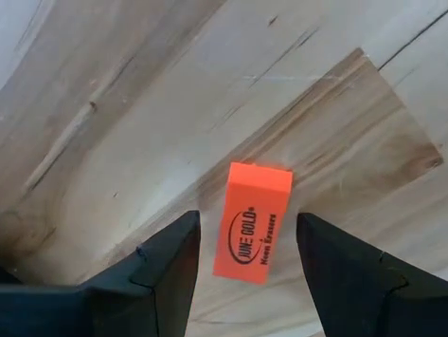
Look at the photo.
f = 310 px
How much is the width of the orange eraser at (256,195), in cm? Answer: 2.0 cm
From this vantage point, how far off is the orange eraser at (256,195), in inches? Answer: 4.0 in
